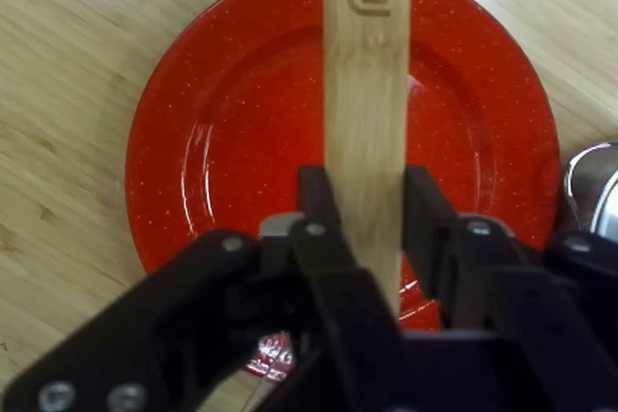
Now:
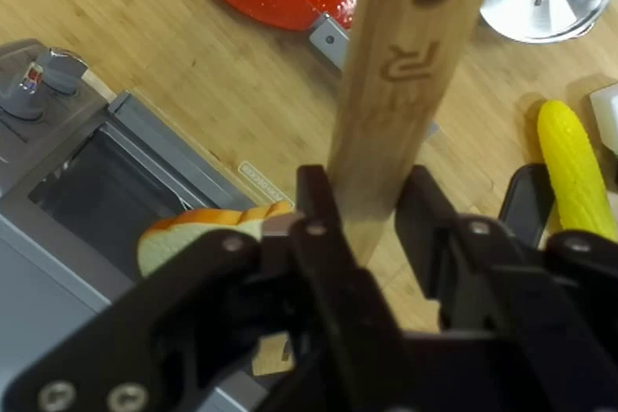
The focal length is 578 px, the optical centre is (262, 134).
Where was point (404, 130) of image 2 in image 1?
moved
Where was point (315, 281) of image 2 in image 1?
on the gripper
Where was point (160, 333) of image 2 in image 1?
on the gripper
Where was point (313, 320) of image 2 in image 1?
on the gripper
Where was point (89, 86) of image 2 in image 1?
out of view
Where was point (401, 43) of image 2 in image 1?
moved
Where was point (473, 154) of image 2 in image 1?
out of view
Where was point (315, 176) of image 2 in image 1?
on the gripper
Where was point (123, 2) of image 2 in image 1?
hidden
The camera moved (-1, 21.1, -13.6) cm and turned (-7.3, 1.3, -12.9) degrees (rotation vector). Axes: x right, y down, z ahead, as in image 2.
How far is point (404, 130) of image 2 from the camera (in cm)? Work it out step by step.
Match in image 1: it moved, so can't triangulate
Depth by eye ≈ 14.2 cm
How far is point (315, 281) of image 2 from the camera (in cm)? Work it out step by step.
Match in image 1: it moves with the camera, so can't triangulate
Depth by eye ≈ 10.1 cm
